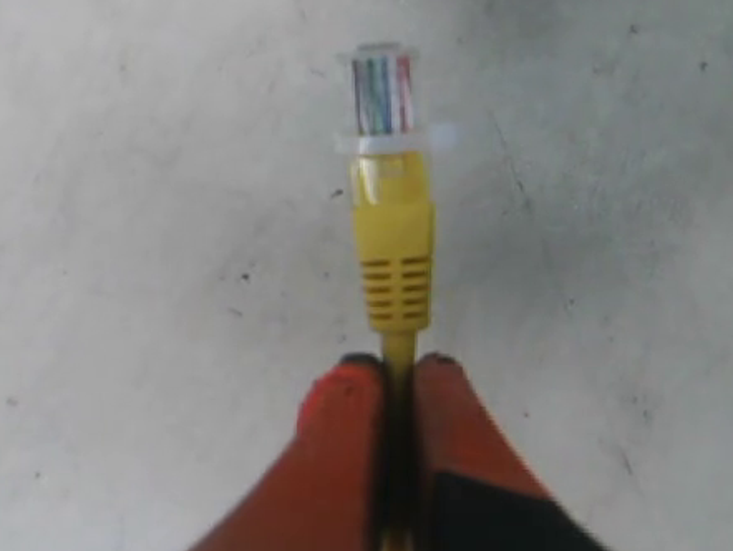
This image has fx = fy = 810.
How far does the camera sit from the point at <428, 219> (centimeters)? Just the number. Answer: 10.7
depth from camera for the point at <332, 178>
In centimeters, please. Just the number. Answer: 16.6
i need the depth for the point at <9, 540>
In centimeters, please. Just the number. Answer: 15.5
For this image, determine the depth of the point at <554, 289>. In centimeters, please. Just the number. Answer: 17.2
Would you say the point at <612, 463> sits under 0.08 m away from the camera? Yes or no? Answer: No.
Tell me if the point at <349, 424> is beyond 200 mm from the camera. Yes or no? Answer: No.
